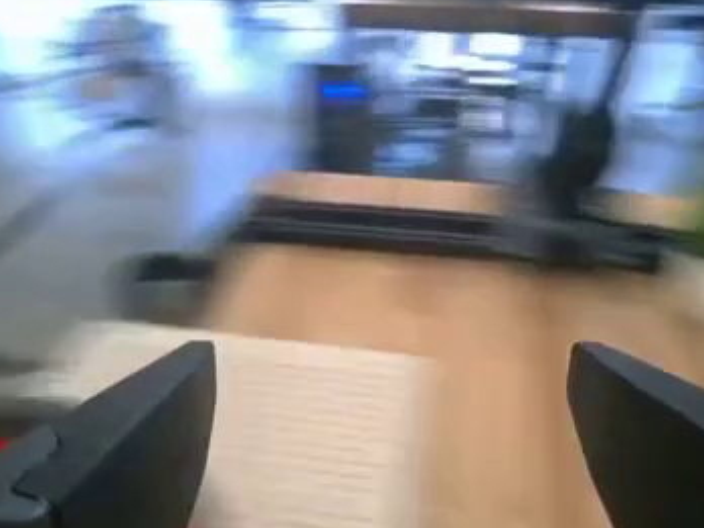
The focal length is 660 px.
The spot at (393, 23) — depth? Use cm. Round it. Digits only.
177
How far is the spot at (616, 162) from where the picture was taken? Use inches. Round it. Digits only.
25
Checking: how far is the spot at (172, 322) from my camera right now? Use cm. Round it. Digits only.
64
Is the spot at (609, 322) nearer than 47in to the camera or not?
Yes.
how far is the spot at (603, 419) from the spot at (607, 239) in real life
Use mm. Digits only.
655
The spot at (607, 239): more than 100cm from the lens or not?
No.
